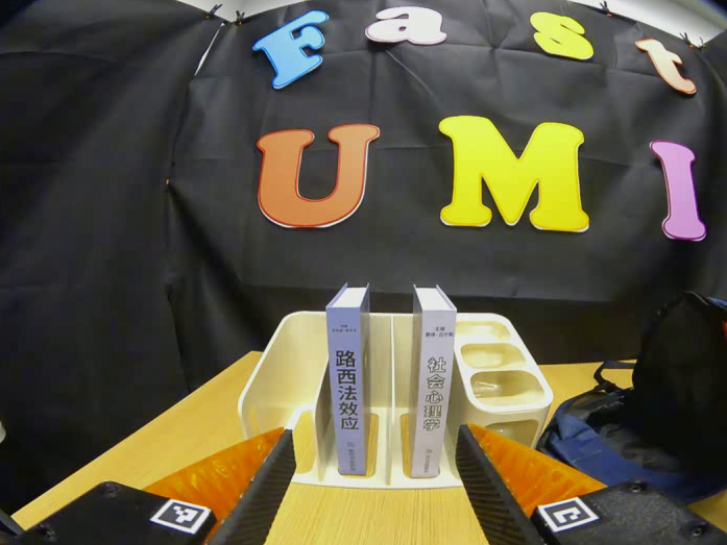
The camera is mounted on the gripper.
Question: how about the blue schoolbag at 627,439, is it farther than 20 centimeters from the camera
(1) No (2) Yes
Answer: 2

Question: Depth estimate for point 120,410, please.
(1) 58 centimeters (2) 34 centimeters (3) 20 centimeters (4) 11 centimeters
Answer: 1

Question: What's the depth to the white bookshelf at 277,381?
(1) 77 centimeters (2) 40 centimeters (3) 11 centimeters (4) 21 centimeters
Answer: 2

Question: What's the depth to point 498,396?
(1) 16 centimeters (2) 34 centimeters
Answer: 2

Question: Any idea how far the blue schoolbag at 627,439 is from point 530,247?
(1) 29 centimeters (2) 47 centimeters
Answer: 2

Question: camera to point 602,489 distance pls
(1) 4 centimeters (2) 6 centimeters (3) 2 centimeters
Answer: 2

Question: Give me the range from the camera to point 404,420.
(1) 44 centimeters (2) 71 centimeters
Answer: 1

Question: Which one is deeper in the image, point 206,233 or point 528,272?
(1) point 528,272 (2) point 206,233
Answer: 2

